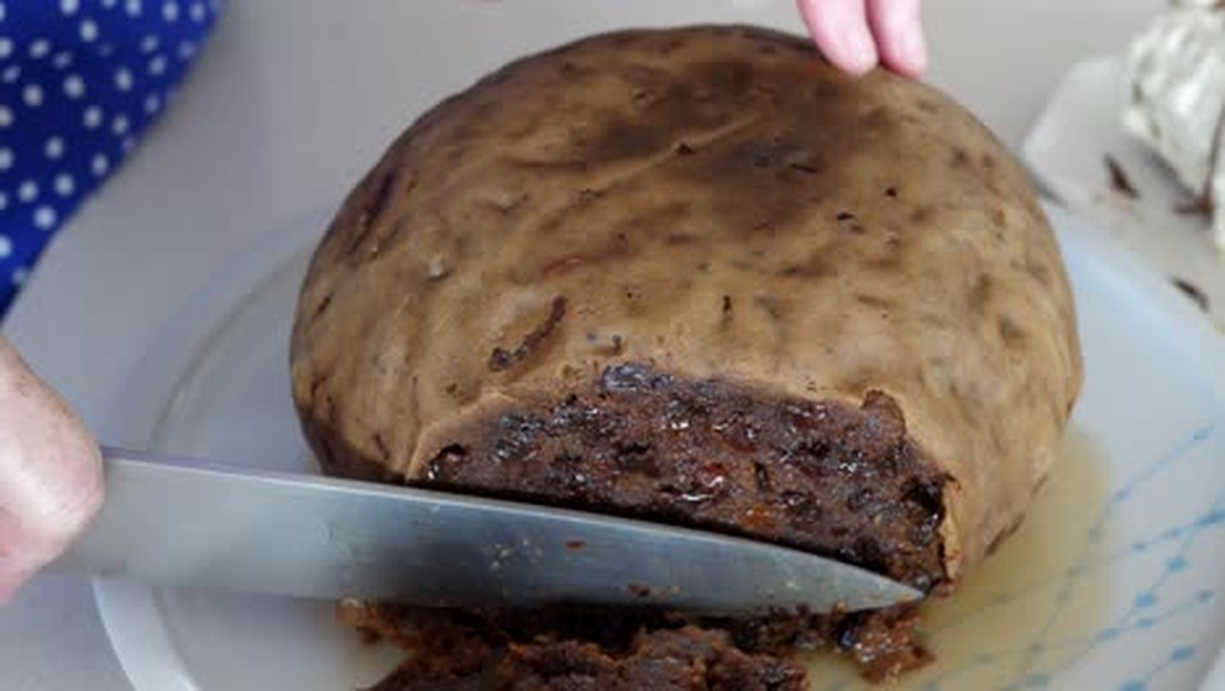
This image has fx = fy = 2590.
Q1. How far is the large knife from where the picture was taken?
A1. Approximately 633 mm.

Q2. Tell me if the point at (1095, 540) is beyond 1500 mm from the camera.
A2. No.

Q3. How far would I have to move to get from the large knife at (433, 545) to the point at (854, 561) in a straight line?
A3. Approximately 106 mm.

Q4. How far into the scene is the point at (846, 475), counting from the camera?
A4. Approximately 630 mm.

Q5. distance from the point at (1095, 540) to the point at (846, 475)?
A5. Approximately 87 mm.

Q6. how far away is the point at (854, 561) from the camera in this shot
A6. Approximately 649 mm.

